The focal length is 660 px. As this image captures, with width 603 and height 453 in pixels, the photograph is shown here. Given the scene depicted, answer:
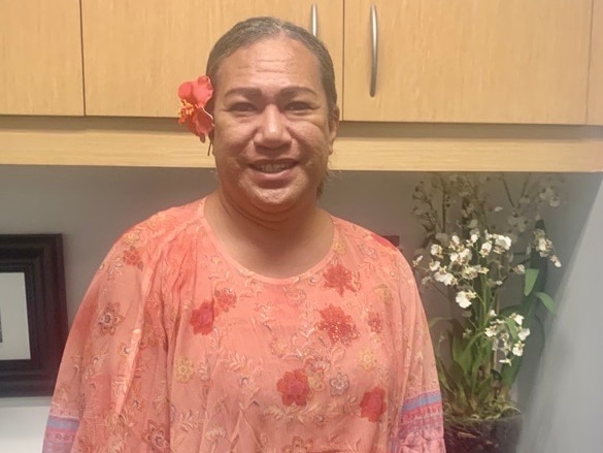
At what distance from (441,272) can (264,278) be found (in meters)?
0.50

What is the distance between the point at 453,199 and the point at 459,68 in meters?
0.38

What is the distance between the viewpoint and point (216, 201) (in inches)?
38.1

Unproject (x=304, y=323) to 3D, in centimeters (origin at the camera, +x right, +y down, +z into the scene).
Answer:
(0, 13, 91)

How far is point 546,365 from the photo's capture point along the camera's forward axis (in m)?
1.41

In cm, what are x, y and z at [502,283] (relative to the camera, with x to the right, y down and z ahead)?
(41, 12, 134)

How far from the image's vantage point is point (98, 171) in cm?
138

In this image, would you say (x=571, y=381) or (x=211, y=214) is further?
(x=571, y=381)

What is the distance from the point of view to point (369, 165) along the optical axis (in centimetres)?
113

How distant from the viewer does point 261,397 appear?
87 cm

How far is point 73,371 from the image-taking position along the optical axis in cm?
92

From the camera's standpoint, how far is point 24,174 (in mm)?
1360

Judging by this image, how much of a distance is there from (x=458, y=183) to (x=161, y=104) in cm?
64

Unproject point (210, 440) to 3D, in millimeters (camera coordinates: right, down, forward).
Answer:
(-119, 281, 865)

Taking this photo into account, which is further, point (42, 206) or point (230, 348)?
point (42, 206)

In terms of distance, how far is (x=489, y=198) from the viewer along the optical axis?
57.5 inches

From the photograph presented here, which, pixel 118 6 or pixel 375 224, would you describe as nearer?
pixel 118 6

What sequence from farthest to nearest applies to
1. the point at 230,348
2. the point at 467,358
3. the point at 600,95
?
the point at 467,358, the point at 600,95, the point at 230,348

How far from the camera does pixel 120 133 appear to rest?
1.08 metres

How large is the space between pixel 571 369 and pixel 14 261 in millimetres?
1143

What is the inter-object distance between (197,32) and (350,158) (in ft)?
1.07

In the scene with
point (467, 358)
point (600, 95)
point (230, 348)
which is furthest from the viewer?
point (467, 358)

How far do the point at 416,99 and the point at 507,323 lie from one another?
1.62ft
